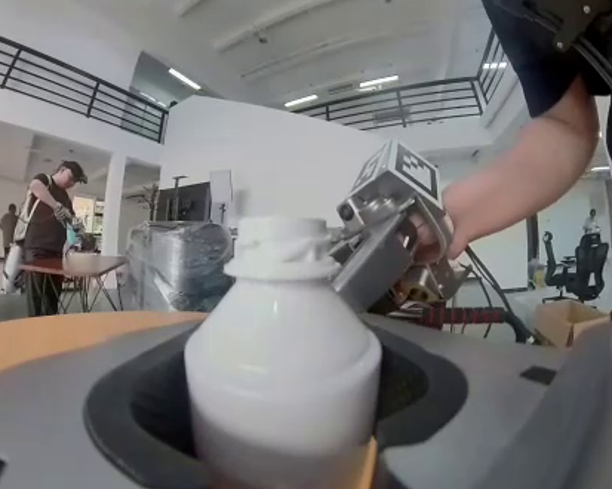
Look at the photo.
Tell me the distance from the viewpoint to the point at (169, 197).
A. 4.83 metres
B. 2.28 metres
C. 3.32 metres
C
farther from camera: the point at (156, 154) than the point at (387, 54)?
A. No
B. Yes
A
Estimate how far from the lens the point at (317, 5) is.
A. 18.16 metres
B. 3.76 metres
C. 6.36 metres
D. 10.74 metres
B
